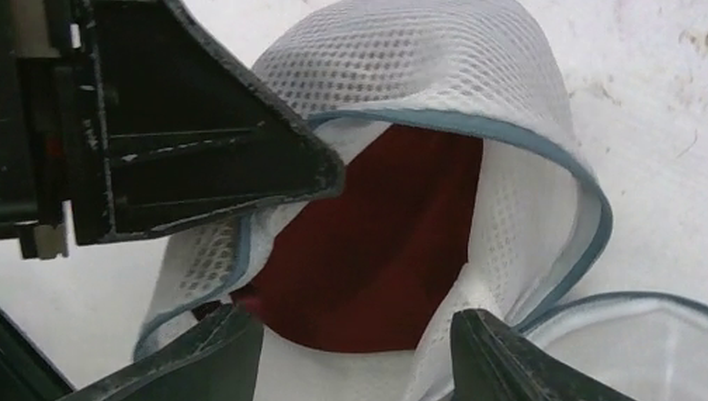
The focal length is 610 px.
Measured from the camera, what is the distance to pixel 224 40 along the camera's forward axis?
1.356 ft

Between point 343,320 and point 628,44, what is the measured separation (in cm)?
21.8

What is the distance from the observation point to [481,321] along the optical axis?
0.419ft

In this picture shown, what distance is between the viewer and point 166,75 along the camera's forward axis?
6.38 inches

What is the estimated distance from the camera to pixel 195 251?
0.657ft

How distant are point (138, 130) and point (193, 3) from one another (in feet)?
0.99

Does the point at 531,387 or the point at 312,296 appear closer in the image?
the point at 531,387

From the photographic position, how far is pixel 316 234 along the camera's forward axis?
0.27 meters

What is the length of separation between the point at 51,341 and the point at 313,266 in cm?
18.7

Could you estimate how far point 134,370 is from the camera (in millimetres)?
99

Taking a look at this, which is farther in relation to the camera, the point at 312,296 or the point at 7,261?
the point at 7,261

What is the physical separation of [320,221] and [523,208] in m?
0.09

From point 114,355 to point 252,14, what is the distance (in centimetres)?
23.3

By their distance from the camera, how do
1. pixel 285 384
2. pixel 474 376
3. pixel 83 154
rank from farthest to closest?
pixel 285 384 > pixel 83 154 > pixel 474 376

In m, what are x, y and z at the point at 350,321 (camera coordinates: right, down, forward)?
(-0.001, 0.053, 0.264)

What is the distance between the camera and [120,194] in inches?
6.51

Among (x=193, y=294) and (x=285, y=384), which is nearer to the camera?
(x=193, y=294)

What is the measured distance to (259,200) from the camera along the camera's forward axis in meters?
0.19

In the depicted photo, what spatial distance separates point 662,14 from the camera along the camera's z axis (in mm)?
337

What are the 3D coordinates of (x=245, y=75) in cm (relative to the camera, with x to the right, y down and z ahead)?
(-3.0, -3.4, 17.2)

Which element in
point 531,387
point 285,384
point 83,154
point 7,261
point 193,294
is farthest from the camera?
point 7,261

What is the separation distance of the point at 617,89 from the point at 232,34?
0.24 m

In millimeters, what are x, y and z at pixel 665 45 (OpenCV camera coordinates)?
(167, -83, 329)
